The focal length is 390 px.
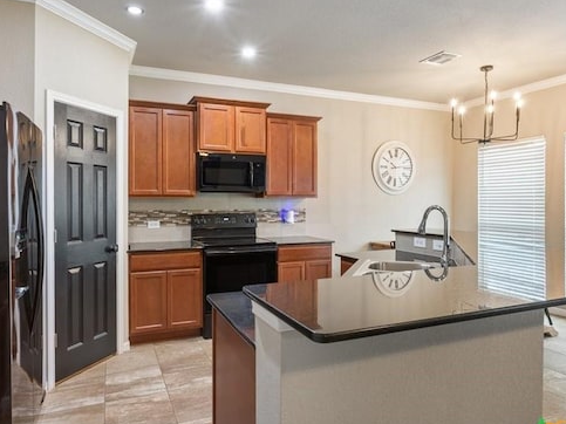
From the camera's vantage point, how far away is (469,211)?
5.66 m

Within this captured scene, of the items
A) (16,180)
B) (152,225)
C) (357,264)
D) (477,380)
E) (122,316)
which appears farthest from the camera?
(152,225)

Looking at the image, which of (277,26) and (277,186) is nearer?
(277,26)

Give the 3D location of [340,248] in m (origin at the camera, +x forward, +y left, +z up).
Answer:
(5.19, -0.74, -0.48)

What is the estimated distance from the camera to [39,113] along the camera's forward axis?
99.5 inches

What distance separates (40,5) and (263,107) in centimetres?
219

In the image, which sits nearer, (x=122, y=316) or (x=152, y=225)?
(x=122, y=316)

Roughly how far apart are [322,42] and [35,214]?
8.73 ft

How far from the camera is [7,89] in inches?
95.9

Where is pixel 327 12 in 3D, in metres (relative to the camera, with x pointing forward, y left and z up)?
(2.87, -0.32, 1.48)

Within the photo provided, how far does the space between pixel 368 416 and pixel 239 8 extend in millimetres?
2702

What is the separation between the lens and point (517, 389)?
57.2 inches

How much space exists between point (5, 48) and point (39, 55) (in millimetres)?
195

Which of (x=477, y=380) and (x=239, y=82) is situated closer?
(x=477, y=380)

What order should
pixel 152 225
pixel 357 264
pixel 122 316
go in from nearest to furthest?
pixel 357 264, pixel 122 316, pixel 152 225

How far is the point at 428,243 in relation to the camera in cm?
317

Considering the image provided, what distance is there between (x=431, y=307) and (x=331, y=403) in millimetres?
399

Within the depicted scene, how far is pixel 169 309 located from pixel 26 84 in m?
2.19

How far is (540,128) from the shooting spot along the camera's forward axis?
15.6 ft

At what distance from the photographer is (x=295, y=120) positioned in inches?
175

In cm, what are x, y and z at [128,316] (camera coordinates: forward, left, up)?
(344, 139, -94)

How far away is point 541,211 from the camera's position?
4.72m

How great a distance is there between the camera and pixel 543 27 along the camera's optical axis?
321cm
